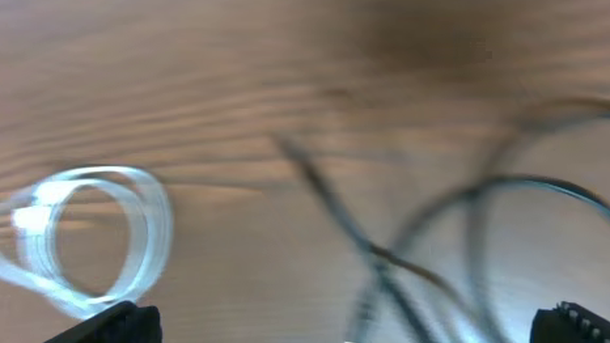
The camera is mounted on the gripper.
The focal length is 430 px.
(1) How much distance separates the camera from the point at [310, 263]?
Solution: approx. 27.2 cm
(2) From the camera's point of view, is the point at [316, 59] or the point at [51, 293] farther away?
Solution: the point at [51, 293]
(3) If you measured from the camera, would the point at [592, 106] or the point at [114, 33] be closer?
Solution: the point at [592, 106]
(4) hey which is further back, the point at [38, 199] or the point at [215, 77]
Solution: the point at [38, 199]
(5) The point at [310, 263] to the point at [38, 199], how far?
Solution: approx. 22.9 cm
